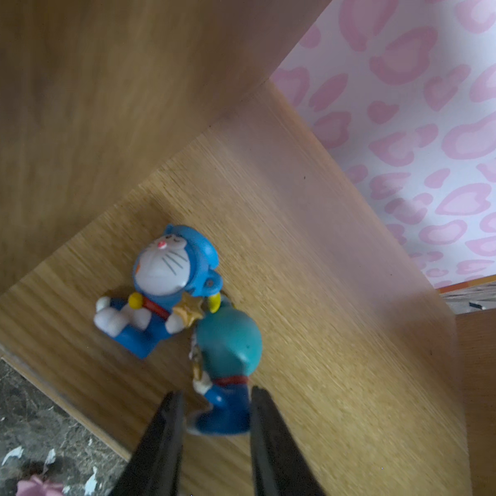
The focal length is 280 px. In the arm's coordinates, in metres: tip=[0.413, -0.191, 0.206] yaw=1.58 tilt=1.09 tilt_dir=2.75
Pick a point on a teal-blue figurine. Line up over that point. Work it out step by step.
Teal-blue figurine: at (229, 343)
Spot straight below the gripper: (217, 404)
Gap right in the picture ≈ 0.000 m
Gap up in the picture ≈ 0.017 m
Picture right, in the arm's axes = (cos(yaw), sin(yaw)) = (cos(1.58), sin(1.58)) = (-0.009, 1.000)
Picture up, in the arm's axes = (-sin(yaw), cos(yaw)) = (-1.000, -0.009)
Move = gap right × picture right + gap up × picture up = 0.000 × (-0.009, 1.000) + 0.017 × (-1.000, -0.009) = (-0.017, 0.000) m
New position = tip + move = (0.413, -0.191) + (-0.017, 0.000) = (0.396, -0.191) m
Distance to move = √((-0.017)² + 0.000²) = 0.017 m
Already lined up (within 0.02 m)? 0.017 < 0.02, so yes
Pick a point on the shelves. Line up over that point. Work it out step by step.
Shelves: at (323, 278)
Spot straight below the gripper: (217, 404)
Gap right in the picture ≈ 0.099 m
Gap up in the picture ≈ 0.069 m
Picture right, in the arm's axes = (cos(yaw), sin(yaw)) = (cos(1.58), sin(1.58)) = (-0.009, 1.000)
Picture up, in the arm's axes = (-sin(yaw), cos(yaw)) = (-1.000, -0.009)
Move = gap right × picture right + gap up × picture up = 0.099 × (-0.009, 1.000) + 0.069 × (-1.000, -0.009) = (-0.070, 0.098) m
New position = tip + move = (0.413, -0.191) + (-0.070, 0.098) = (0.343, -0.093) m
Distance to move = √((-0.070)² + 0.098²) = 0.120 m
Already lined up (within 0.02 m)? 0.120 ≥ 0.02, so no
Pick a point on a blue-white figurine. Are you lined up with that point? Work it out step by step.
Blue-white figurine: at (168, 270)
Spot straight below the gripper: (217, 404)
Gap right in the picture ≈ -0.025 m
Gap up in the picture ≈ 0.038 m
Picture right, in the arm's axes = (cos(yaw), sin(yaw)) = (cos(1.58), sin(1.58)) = (-0.009, 1.000)
Picture up, in the arm's axes = (-sin(yaw), cos(yaw)) = (-1.000, -0.009)
Move = gap right × picture right + gap up × picture up = -0.025 × (-0.009, 1.000) + 0.038 × (-1.000, -0.009) = (-0.038, -0.025) m
New position = tip + move = (0.413, -0.191) + (-0.038, -0.025) = (0.375, -0.216) m
Distance to move = √((-0.038)² + (-0.025)²) = 0.045 m
Lined up (within 0.02 m)? 0.045 ≥ 0.02, so no
